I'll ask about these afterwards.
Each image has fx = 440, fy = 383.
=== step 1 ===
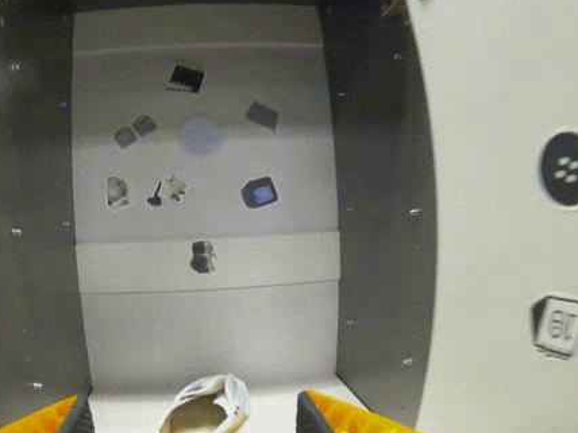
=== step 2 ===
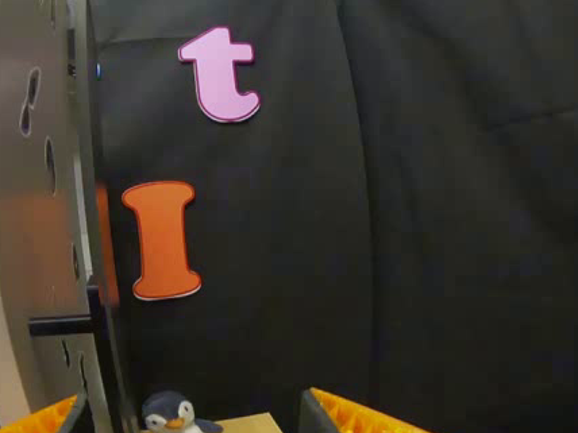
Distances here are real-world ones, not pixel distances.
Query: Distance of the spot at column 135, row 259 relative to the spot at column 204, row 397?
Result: 44.4 centimetres
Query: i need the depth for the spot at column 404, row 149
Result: 105.7 centimetres
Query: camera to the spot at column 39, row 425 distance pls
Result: 11.0 centimetres
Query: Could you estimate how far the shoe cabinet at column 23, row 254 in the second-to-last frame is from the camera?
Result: 32.3 centimetres
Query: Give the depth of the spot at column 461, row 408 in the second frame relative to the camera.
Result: 91.4 centimetres
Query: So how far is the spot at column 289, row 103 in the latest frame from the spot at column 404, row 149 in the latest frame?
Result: 31.2 centimetres
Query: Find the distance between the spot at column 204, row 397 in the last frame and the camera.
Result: 102.2 centimetres
